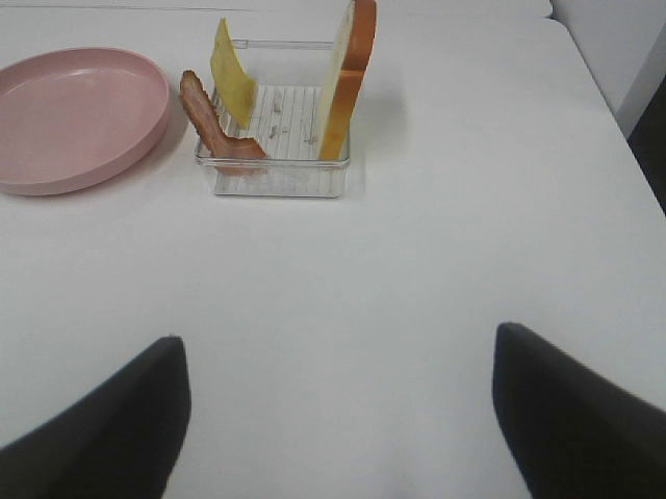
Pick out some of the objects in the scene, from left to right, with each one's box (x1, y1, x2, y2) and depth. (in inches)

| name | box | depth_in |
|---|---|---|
| pink plate | [0, 48, 170, 195] | 21.1 |
| yellow cheese slice | [210, 18, 257, 129] | 21.0 |
| bread slice | [315, 0, 377, 160] | 16.1 |

